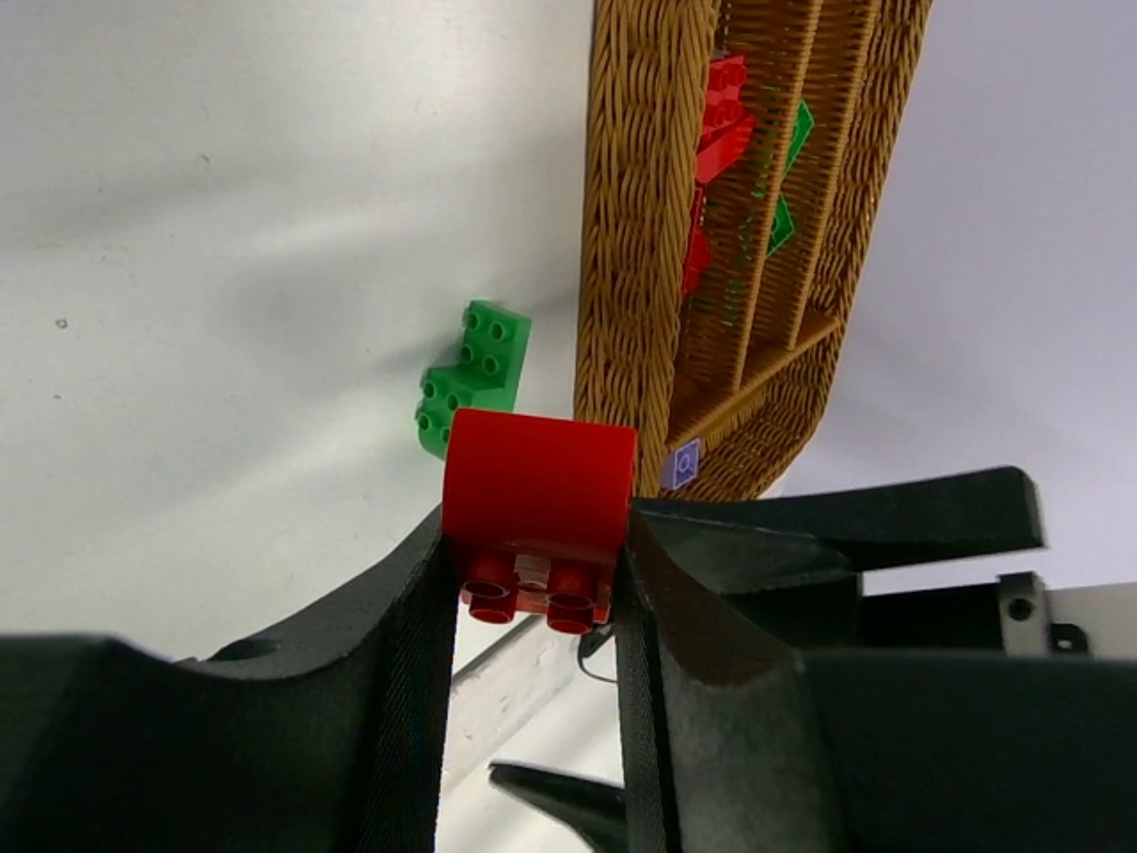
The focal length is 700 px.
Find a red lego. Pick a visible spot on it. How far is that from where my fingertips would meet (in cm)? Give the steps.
Where the fingertips would meet: pixel (538, 513), depth ≈ 14.9 cm
Red lego: pixel (535, 487), depth ≈ 11.8 cm
Forward = object depth − fingertip depth = 11.8 − 14.9 = -3.1 cm
Right of the fingertips ≈ 0.1 cm
Down from the fingertips ≈ -0.8 cm
Distance = √(forward² + right² + down²) = √((-3.1)² + 0.1² + (-0.8)²) = 3.2 cm
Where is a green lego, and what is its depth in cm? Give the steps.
Location: (484, 381)
Edge pixels: (431, 368), (514, 399)
Span in the image = √((514 − 431)² + (399 − 368)²) = 89 px
Physical span ≈ 4.0 cm
Distance from the camera = focal length × physical span / span in the image = 700 × 4.0 / 89 = 31.5 cm
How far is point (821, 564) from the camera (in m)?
0.20
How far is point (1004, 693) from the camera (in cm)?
3.3
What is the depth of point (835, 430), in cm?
76.1
